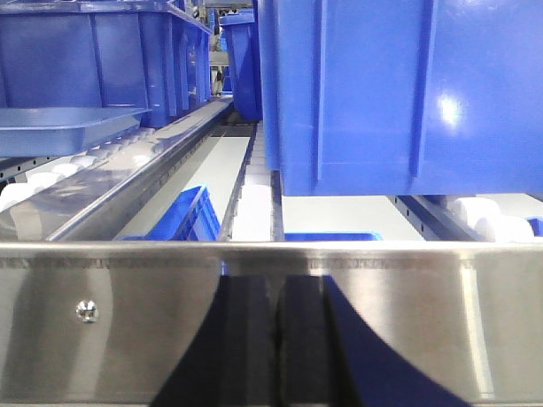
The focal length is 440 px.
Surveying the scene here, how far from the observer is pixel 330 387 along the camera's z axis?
0.076m

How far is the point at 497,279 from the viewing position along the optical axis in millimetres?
192

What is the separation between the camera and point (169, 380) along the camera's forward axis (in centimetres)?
7.4

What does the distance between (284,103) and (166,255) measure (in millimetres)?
129

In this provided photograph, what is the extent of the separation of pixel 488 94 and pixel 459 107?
19 millimetres

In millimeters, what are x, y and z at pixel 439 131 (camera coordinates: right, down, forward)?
(106, -46, 276)

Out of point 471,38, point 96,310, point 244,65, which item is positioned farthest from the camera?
point 244,65

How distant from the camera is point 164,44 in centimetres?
62.1

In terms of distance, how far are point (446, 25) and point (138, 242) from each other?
207mm

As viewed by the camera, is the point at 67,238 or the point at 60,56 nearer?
the point at 67,238

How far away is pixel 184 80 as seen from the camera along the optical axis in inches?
29.95

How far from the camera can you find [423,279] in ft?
0.622

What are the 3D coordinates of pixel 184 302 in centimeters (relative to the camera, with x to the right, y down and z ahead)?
(-3.7, 4.2, 19.0)

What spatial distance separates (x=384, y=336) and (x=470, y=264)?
1.91 inches

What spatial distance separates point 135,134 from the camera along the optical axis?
1.822 ft

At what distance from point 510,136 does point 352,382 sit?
0.261m

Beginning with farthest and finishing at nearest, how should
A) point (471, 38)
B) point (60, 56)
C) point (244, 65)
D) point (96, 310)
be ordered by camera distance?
point (244, 65) > point (60, 56) > point (471, 38) > point (96, 310)

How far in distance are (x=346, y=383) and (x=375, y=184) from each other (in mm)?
231

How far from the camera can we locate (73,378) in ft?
0.613

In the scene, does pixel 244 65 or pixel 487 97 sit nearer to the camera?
pixel 487 97

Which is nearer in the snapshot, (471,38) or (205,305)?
(205,305)

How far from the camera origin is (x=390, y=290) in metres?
0.190

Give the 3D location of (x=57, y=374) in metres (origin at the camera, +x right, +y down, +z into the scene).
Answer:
(-0.089, 0.071, 0.186)
